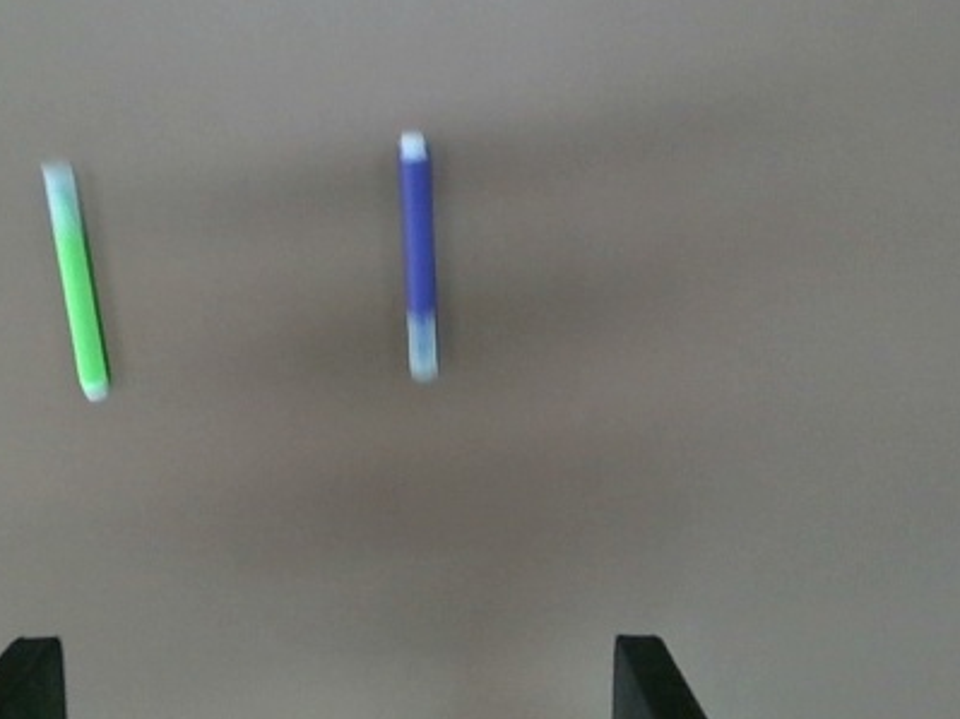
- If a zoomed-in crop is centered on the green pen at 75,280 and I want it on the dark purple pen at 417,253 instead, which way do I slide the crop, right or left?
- right
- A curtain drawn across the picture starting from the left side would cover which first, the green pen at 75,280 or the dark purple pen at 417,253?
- the green pen
